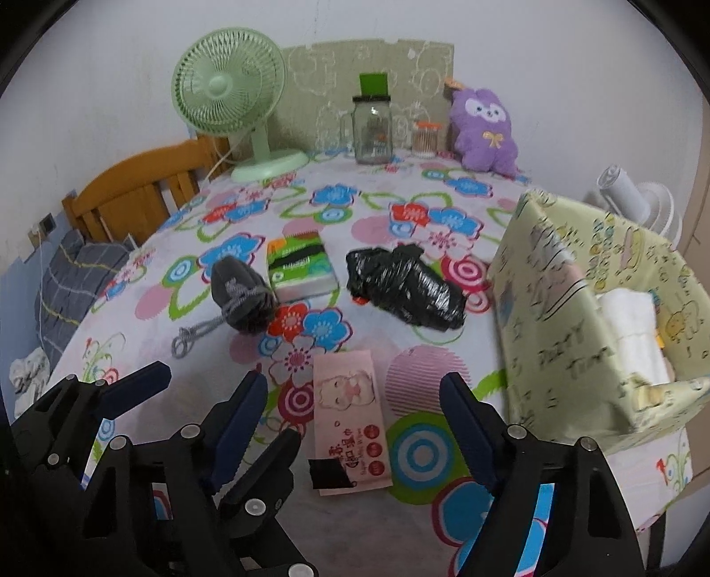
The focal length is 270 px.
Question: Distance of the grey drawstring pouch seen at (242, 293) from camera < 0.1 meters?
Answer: No

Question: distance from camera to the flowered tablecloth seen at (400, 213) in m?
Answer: It's roughly 0.327 meters from the lens.

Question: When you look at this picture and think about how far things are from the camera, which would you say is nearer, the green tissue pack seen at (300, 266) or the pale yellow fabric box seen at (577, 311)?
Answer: The pale yellow fabric box.

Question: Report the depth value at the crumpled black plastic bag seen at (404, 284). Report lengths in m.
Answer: The crumpled black plastic bag seen at (404, 284) sits about 0.196 meters away.

